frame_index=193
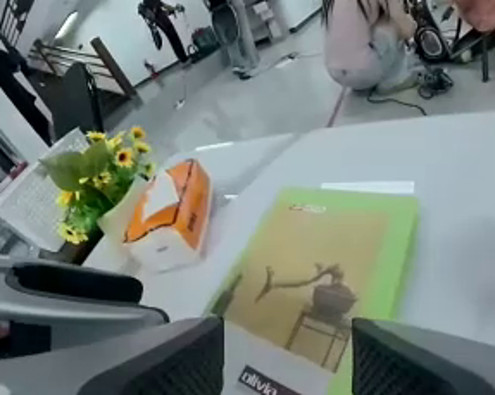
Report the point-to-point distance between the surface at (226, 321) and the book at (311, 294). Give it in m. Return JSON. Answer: {"result_m": 0.082}
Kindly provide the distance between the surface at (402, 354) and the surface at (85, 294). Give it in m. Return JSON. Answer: {"result_m": 0.208}
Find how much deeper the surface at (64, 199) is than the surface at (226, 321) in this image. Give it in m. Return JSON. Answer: {"result_m": 0.164}
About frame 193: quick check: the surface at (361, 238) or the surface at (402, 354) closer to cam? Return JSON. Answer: {"result": "surface at (402, 354)"}
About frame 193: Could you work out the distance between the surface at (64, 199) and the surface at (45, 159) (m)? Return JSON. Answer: {"result_m": 0.074}
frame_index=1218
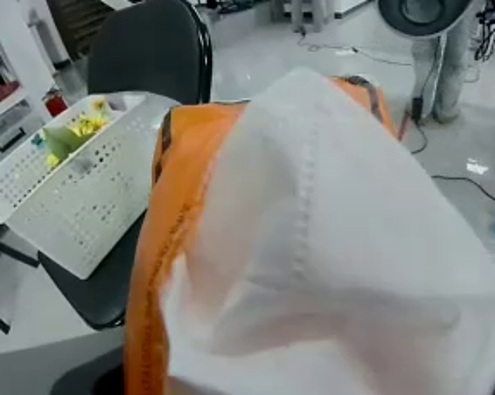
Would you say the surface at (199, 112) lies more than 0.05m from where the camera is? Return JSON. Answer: {"result": true}
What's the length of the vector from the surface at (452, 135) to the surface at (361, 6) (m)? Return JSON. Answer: {"result_m": 4.142}
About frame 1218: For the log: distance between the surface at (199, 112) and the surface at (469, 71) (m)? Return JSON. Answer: {"result_m": 2.609}
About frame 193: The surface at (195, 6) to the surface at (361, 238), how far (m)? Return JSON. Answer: {"result_m": 5.083}
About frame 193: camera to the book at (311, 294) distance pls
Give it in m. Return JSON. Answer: {"result_m": 0.204}
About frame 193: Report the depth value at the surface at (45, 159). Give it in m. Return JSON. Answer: {"result_m": 0.345}
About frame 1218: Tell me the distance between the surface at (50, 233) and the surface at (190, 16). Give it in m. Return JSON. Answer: {"result_m": 0.426}
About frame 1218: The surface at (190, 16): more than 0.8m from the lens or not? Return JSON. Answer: {"result": false}
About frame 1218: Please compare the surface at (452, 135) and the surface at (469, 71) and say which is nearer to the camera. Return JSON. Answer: {"result": "surface at (452, 135)"}
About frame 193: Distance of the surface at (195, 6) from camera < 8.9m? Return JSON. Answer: {"result": true}
